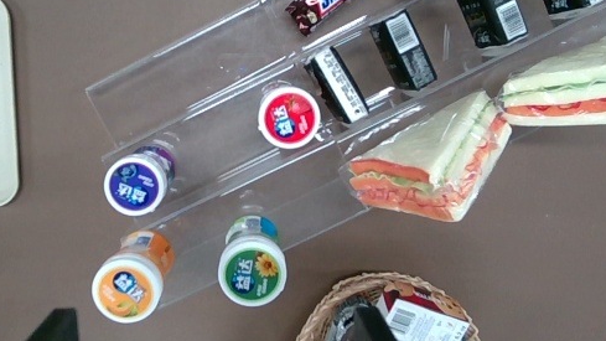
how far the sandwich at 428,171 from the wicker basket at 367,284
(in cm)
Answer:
26.3 cm
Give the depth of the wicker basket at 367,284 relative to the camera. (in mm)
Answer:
The depth is 562 mm.
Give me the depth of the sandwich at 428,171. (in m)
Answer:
Roughly 0.342 m.
